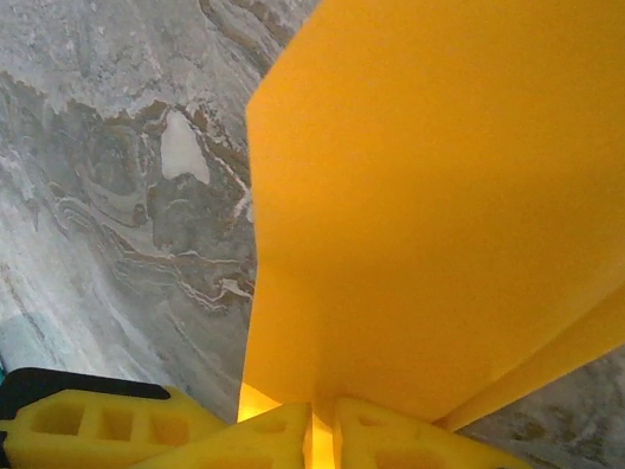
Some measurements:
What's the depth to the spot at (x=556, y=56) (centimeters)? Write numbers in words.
Five centimetres.
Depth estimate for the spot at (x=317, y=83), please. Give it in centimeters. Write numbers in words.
Eight centimetres.
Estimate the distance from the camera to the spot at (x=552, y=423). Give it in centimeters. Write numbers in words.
Seven centimetres.
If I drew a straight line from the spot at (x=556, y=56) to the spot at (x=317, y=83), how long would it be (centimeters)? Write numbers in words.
Four centimetres.
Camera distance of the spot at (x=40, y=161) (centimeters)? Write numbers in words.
Nineteen centimetres.
